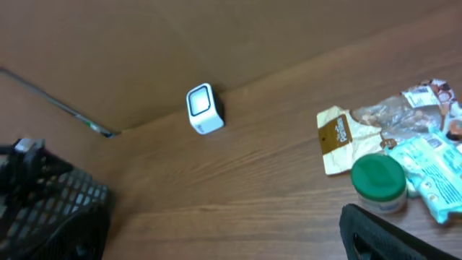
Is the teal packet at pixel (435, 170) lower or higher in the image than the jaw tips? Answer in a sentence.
The teal packet at pixel (435, 170) is higher in the image.

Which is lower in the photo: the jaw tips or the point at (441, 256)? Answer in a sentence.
In the photo, the point at (441, 256) appears lower than the jaw tips.

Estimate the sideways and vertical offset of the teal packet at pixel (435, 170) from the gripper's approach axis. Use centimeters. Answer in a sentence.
Move the gripper 28.5 cm to the right and 11.4 cm down.

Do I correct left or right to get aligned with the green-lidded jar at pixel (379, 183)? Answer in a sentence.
With the gripper as reference, the green-lidded jar at pixel (379, 183) sits to the right.

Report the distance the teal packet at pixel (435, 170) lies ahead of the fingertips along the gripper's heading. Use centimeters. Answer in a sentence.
Projected onto the approach axis, the distance from the fingertips to the teal packet at pixel (435, 170) comes to 20.0 cm.

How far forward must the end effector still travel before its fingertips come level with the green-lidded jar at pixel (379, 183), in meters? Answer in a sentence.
The remaining forward travel before the fingers are even with the green-lidded jar at pixel (379, 183) is 0.187 m.

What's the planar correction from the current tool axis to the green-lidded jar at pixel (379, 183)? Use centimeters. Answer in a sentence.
The gripper should go 20.3 cm to the right and 12.7 cm down.

